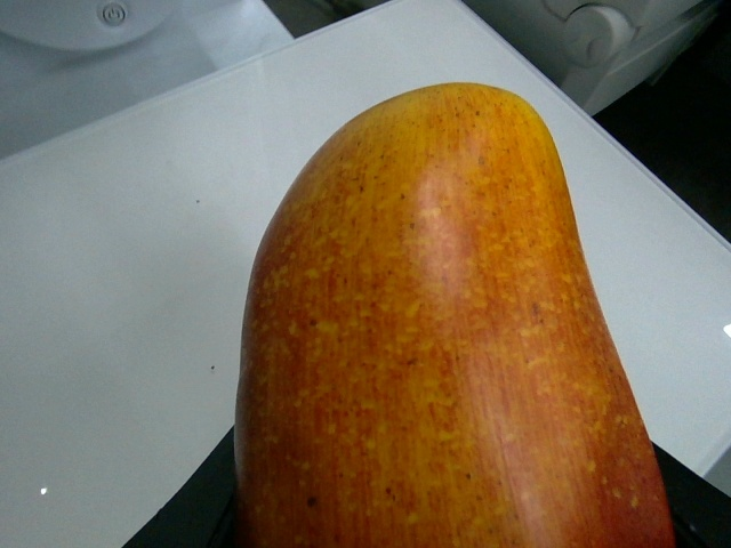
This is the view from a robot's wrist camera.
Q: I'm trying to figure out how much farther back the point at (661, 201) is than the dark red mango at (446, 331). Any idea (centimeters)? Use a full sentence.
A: With the dark red mango at (446, 331) set to zero depth, the point at (661, 201) sits at 18.4 cm.
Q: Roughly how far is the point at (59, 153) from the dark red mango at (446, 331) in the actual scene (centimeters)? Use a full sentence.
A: Taking depth into account, the point at (59, 153) and the dark red mango at (446, 331) are 23.9 cm apart.
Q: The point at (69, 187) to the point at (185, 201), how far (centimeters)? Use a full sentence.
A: Going straight from the point at (69, 187) to the point at (185, 201) covers 5.3 cm.
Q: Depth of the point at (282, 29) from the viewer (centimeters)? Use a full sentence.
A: Relative to the camera, the point at (282, 29) sits at a depth of 26.5 cm.
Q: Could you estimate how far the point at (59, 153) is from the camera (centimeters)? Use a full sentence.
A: From the viewpoint of this photo, the point at (59, 153) is 22.0 cm away.
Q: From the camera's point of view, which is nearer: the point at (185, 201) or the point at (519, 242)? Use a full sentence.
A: The point at (185, 201) and the point at (519, 242) differ in depth, and the closer of them is the point at (519, 242).
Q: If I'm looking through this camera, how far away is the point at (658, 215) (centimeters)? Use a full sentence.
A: The point at (658, 215) appears at a camera distance of 23.9 cm.
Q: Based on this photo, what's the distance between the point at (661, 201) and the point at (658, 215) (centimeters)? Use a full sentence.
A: The estimated distance from the point at (658, 215) to the point at (661, 201) is 0.9 cm.
